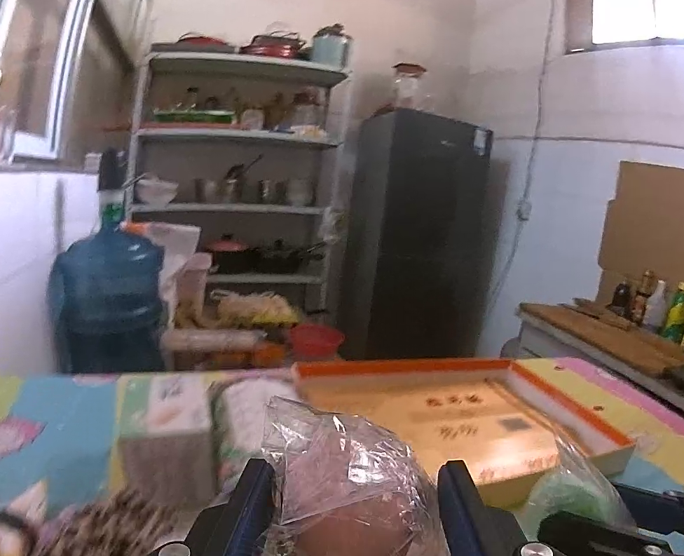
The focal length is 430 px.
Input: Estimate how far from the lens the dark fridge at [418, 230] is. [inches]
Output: The camera is 83.8 in from the dark fridge at [418, 230].
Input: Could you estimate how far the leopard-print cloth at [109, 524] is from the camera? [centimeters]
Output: Maybe 17.5 cm.
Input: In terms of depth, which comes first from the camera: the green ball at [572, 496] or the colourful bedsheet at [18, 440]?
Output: The green ball, I think.
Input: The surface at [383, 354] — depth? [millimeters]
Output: The depth is 2208 mm.
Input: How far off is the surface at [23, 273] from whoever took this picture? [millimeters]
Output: It's 678 mm away.
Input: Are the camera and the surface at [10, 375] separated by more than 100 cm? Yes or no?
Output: No
